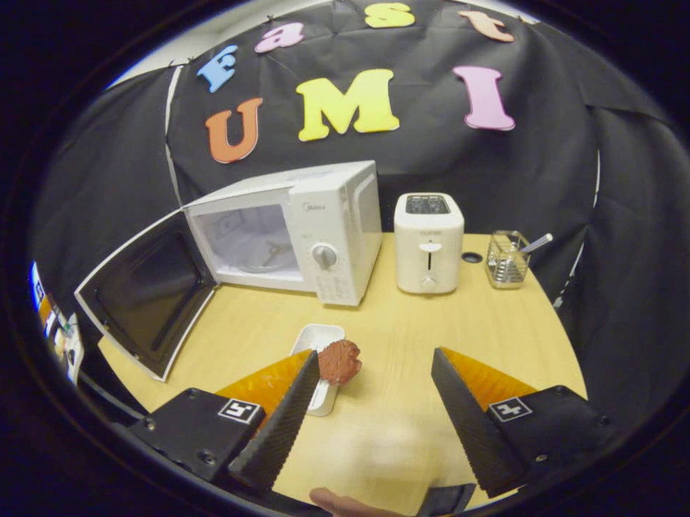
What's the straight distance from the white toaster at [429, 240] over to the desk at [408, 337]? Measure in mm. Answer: Approximately 191 millimeters.
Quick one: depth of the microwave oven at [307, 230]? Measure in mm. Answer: Approximately 359 millimeters.
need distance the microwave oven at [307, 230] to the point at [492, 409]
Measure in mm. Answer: Approximately 345 millimeters.
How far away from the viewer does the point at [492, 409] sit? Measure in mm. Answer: Approximately 57 millimeters.
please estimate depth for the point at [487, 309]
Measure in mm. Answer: Approximately 362 millimeters.
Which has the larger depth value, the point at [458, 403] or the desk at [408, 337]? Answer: The desk at [408, 337].
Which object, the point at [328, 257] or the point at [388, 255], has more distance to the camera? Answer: The point at [388, 255].
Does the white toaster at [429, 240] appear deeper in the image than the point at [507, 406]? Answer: Yes.
